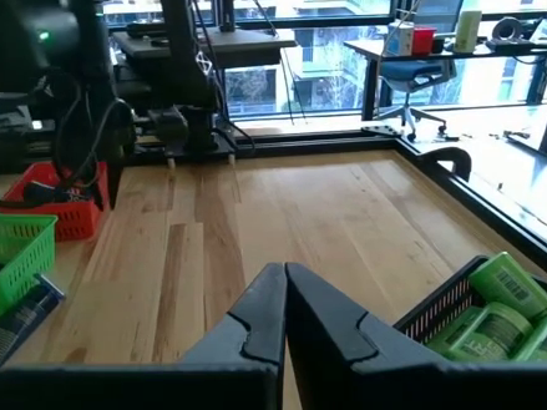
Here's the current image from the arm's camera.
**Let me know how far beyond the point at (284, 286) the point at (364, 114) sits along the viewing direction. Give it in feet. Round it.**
9 ft.

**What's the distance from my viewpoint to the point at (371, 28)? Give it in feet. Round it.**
11 ft.

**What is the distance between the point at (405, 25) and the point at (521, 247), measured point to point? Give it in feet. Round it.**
7 ft.

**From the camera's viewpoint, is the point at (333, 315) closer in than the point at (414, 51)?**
Yep.

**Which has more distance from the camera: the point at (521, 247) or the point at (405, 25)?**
The point at (405, 25).

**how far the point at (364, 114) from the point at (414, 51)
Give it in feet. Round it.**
2 ft.

